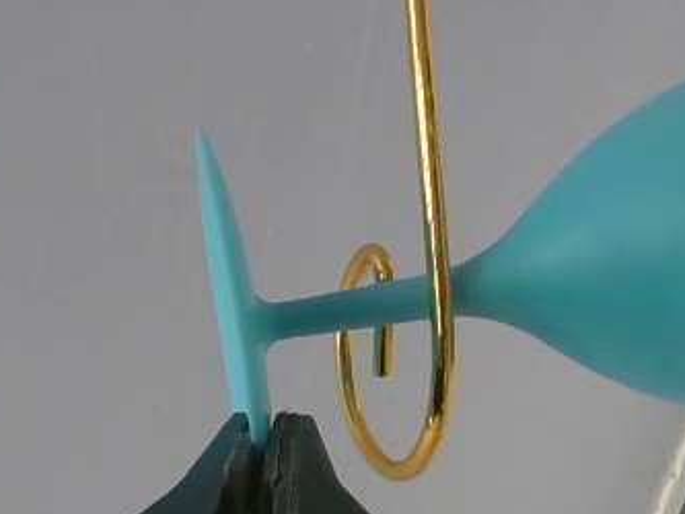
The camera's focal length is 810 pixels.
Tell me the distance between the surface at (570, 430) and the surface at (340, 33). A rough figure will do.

0.25 m

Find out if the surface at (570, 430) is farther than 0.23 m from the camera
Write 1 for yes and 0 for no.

1

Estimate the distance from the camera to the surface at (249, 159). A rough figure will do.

0.33 m

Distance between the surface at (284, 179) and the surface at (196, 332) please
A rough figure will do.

0.08 m

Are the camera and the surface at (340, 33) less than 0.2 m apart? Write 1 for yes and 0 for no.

0

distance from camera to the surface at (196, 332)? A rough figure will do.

0.35 m

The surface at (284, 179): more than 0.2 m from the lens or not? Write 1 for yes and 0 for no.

1

